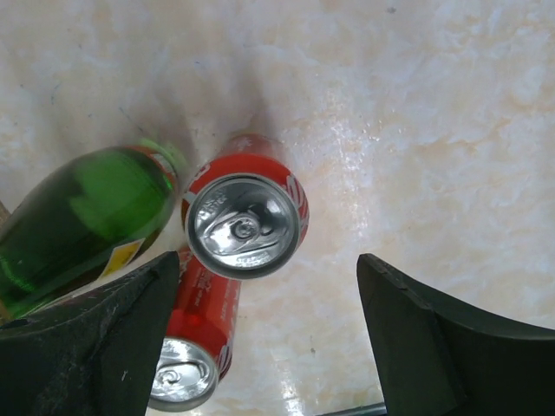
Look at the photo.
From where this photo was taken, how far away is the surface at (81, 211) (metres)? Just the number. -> 0.155
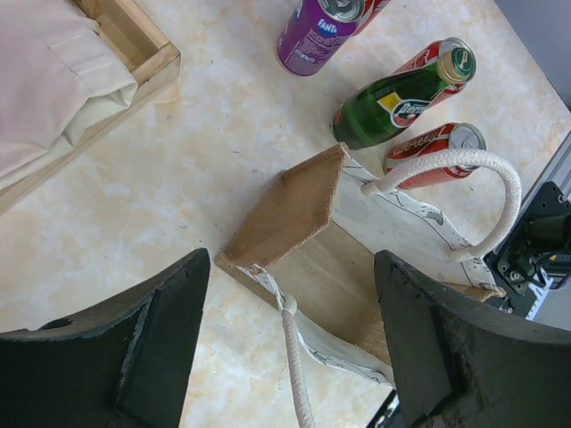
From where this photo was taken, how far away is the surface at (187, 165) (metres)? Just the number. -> 0.390
